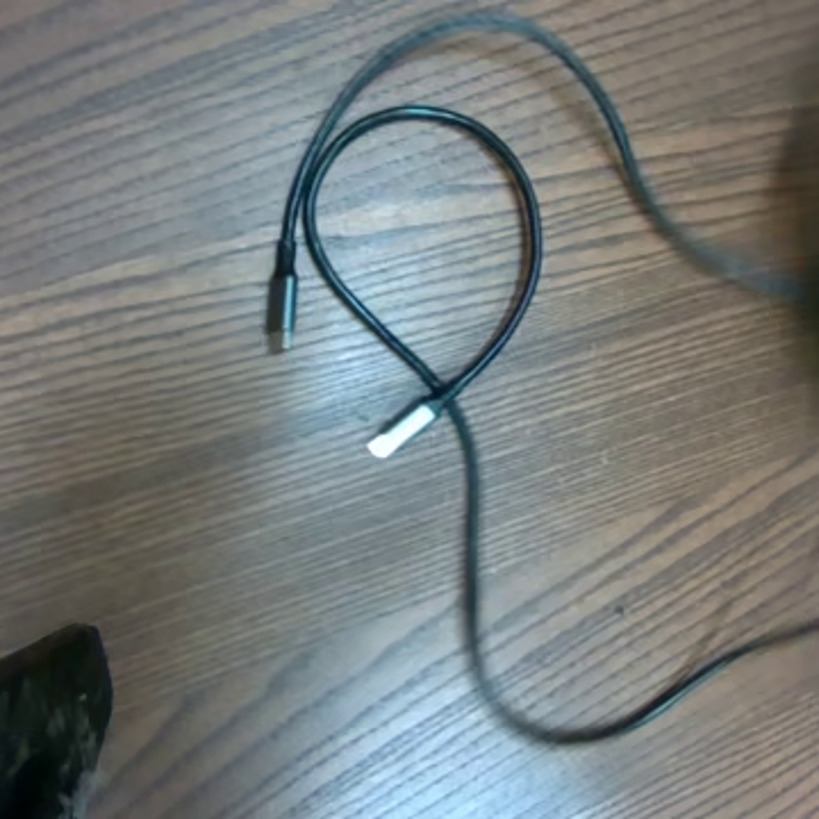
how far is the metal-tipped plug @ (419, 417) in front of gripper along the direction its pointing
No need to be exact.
approximately 0.20 m
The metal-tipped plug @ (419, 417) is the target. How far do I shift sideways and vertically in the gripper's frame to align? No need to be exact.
left by 0.02 m / down by 0.06 m
